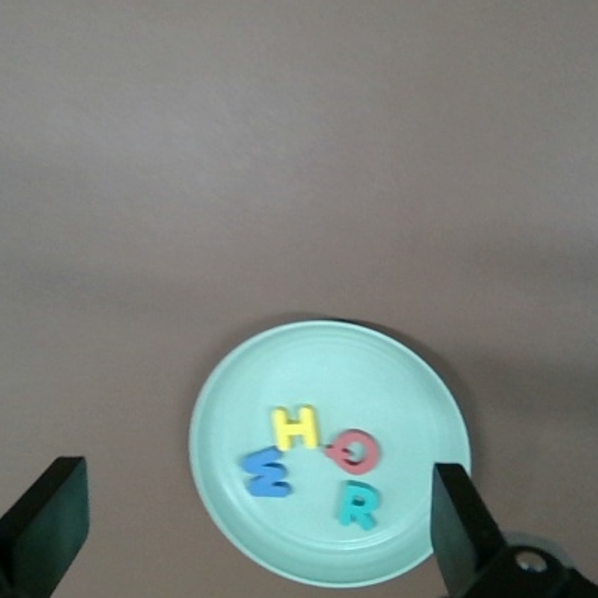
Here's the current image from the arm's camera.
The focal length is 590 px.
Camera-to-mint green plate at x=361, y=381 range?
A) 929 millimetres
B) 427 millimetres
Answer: B
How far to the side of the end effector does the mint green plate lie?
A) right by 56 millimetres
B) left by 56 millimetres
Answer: A
